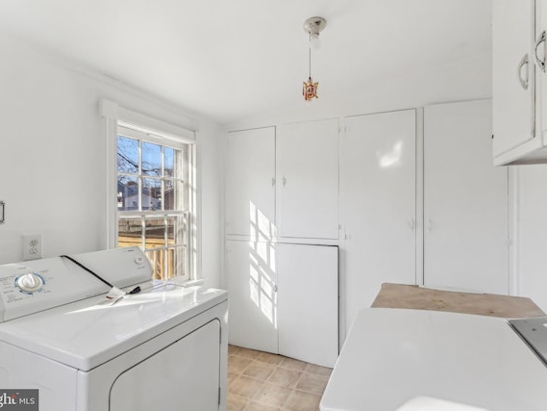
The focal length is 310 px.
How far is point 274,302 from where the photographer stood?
296 centimetres

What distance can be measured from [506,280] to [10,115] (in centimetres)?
320

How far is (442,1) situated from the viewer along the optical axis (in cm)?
169

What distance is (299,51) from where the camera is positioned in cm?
203

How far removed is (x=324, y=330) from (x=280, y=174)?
146cm

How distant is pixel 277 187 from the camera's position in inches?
117

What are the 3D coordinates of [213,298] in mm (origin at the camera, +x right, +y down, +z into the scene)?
(-306, 481, 1618)

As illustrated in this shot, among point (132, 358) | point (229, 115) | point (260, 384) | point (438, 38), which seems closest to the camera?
point (132, 358)

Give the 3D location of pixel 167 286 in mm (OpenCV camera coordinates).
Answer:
(-614, 470, 1832)

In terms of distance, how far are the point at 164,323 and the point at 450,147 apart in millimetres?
2299

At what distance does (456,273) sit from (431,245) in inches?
10.5

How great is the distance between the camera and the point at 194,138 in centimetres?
285

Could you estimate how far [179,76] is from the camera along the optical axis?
215 cm

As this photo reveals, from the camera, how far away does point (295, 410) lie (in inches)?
86.1

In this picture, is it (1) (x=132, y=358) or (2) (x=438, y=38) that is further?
(2) (x=438, y=38)

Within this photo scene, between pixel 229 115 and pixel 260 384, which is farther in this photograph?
pixel 229 115

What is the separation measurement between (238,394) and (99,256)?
1.46m

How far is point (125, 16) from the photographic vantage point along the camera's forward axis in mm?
1516

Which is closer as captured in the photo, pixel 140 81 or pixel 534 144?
pixel 534 144

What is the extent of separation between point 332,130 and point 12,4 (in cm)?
217

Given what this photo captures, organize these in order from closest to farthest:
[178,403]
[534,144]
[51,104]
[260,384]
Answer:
[534,144] < [178,403] < [51,104] < [260,384]

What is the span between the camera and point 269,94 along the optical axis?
8.72 feet

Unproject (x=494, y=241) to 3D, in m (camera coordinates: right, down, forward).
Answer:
(1.61, 0.26, 2.24)
